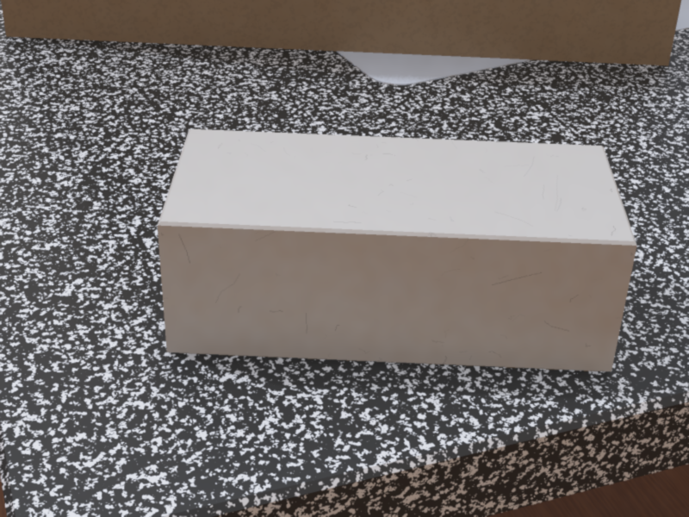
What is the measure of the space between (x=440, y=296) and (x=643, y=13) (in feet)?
0.794

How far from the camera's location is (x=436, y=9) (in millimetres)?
494

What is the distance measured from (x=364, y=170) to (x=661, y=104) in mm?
198

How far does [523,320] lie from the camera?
0.311m

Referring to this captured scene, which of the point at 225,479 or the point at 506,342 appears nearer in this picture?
the point at 225,479

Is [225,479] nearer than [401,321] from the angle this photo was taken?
Yes

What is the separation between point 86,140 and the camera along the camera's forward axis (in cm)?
43.0

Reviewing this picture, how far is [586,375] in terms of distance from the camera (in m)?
0.319

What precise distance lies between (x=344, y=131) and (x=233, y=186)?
13.5 cm

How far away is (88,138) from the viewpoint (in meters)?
0.431

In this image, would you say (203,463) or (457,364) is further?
(457,364)

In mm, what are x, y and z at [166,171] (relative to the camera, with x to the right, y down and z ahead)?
(-65, -32, 411)

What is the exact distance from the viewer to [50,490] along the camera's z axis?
0.276 metres

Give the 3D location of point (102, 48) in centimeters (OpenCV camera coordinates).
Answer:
(-10.8, -9.4, 50.4)

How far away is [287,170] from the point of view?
1.061ft

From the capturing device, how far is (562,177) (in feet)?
1.064

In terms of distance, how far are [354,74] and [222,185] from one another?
187mm

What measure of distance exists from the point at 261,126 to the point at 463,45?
11.3 centimetres

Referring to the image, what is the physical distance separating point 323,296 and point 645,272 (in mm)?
117

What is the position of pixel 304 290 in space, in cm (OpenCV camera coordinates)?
(-1.1, 0.9, 30.8)

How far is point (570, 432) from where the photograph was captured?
0.993 feet
